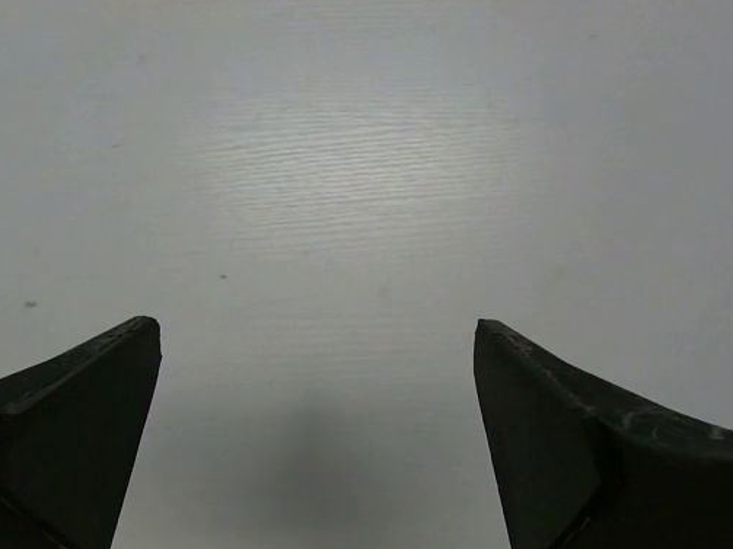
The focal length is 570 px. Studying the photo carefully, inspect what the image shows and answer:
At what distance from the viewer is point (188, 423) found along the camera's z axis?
0.316 metres

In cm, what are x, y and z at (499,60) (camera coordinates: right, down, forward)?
(7.5, -12.1, 32.6)

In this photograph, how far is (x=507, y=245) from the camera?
325mm

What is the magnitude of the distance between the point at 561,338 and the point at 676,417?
0.249 meters

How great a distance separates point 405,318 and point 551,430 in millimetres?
225

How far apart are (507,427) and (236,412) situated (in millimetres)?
226

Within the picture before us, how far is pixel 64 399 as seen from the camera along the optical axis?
97 mm

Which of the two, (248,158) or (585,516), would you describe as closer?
(585,516)

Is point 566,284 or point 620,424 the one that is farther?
point 566,284

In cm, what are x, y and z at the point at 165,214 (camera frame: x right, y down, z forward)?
(-11.3, -3.4, 31.6)

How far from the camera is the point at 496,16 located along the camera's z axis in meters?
0.326

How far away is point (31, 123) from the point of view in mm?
313

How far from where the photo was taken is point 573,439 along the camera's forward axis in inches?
3.47

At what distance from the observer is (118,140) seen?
1.033ft

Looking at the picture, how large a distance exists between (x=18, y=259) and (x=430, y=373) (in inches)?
9.52

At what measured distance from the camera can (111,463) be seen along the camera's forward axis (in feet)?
0.384

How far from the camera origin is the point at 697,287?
0.330 m

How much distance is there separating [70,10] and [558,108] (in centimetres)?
28.4

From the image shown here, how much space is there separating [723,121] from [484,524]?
10.42 inches

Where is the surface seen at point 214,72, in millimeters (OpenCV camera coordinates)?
(-86, -115, 318)

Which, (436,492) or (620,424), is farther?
(436,492)
